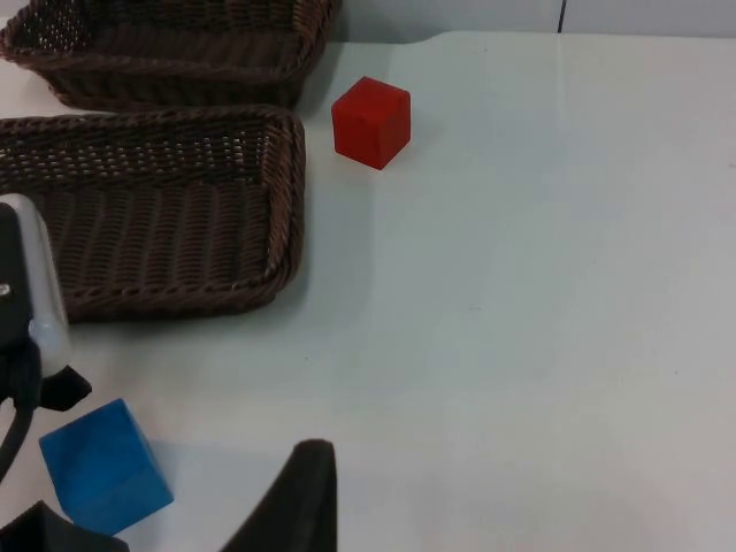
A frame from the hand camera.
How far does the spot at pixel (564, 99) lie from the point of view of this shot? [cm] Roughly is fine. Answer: 64
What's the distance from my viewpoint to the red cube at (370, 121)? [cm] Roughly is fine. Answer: 56
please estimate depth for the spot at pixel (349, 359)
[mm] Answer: 469
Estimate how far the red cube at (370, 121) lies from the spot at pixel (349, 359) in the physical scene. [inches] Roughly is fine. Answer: 8
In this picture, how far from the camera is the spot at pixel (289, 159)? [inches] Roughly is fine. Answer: 20
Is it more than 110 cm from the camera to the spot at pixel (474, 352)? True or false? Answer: False.
